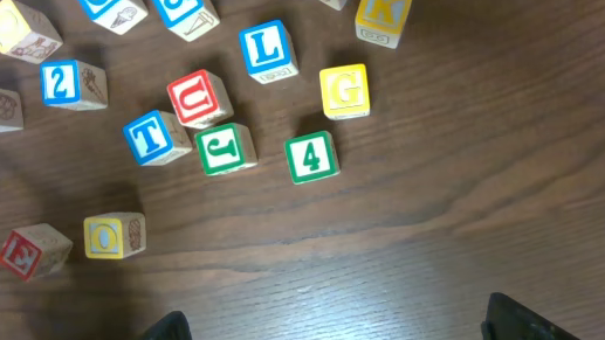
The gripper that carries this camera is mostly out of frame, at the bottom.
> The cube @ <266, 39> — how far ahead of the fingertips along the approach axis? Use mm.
197mm
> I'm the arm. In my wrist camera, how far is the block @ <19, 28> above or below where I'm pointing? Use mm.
69mm up
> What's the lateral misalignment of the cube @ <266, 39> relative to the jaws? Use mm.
41mm to the left
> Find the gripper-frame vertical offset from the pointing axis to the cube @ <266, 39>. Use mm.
62mm up
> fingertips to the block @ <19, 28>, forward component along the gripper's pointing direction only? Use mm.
221mm
